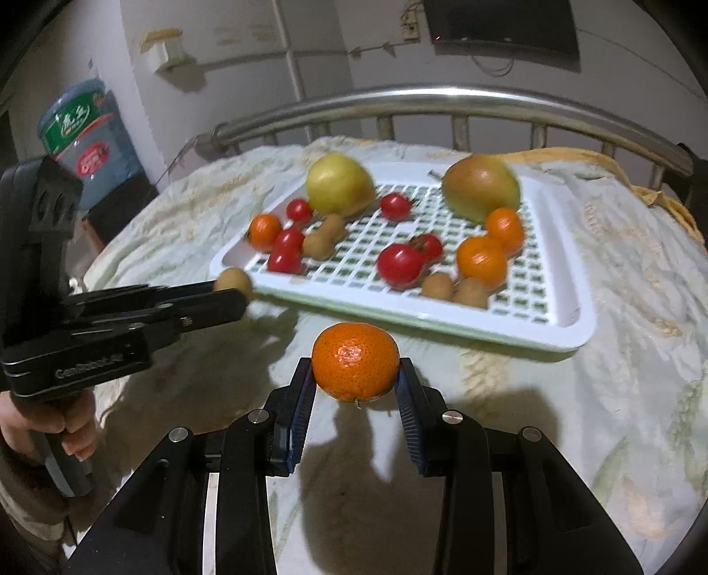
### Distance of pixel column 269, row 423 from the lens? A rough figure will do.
It's roughly 8 cm from the lens.

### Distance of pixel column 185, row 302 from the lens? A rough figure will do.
It's roughly 12 cm from the lens.

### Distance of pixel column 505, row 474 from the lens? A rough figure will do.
It's roughly 6 cm from the lens.

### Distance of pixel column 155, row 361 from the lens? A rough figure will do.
It's roughly 20 cm from the lens.

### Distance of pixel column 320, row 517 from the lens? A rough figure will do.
It's roughly 11 cm from the lens.

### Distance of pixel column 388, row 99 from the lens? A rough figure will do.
It's roughly 38 cm from the lens.

